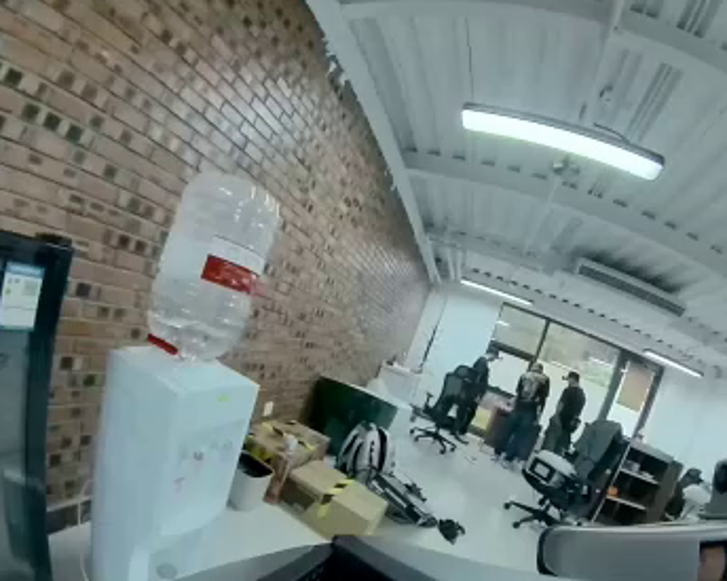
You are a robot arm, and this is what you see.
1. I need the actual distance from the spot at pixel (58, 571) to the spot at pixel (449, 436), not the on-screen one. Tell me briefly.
approx 4.55 meters
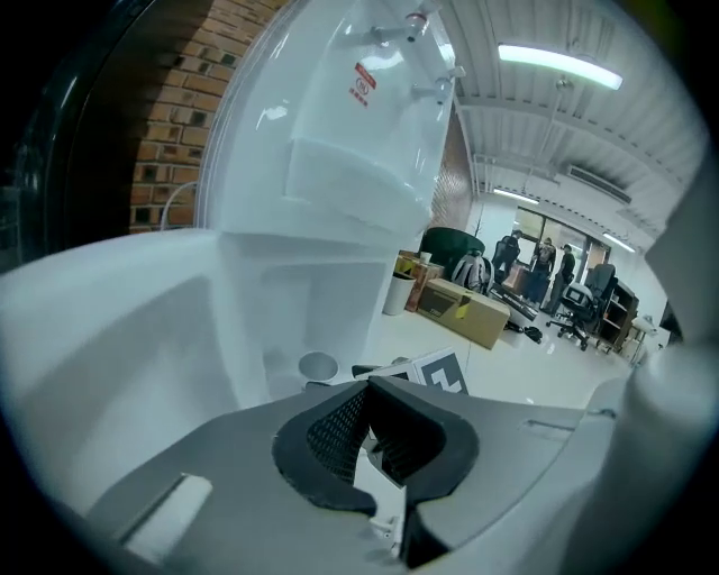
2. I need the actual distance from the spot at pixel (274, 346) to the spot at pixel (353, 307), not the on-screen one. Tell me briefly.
approx 0.21 meters
